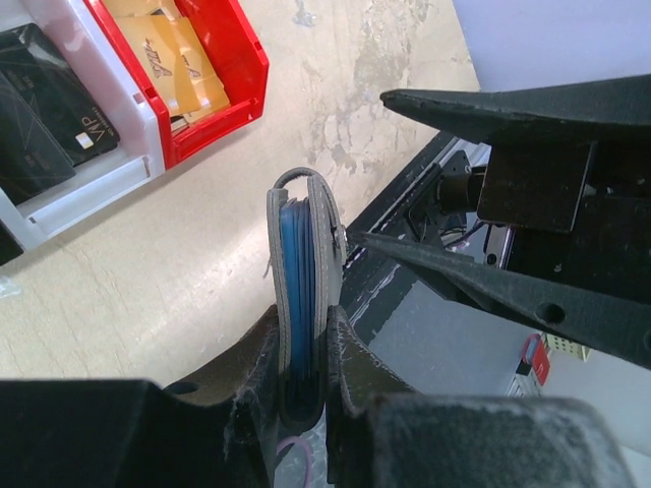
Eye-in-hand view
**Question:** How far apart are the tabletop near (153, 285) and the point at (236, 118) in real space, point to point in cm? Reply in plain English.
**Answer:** The direct distance between the tabletop near (153, 285) and the point at (236, 118) works out to 17.8 cm.

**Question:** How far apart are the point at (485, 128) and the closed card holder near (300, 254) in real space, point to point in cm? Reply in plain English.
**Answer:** The direct distance between the point at (485, 128) and the closed card holder near (300, 254) works out to 10.4 cm.

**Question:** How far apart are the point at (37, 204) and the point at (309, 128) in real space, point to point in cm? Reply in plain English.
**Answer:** The direct distance between the point at (37, 204) and the point at (309, 128) works out to 30.2 cm.

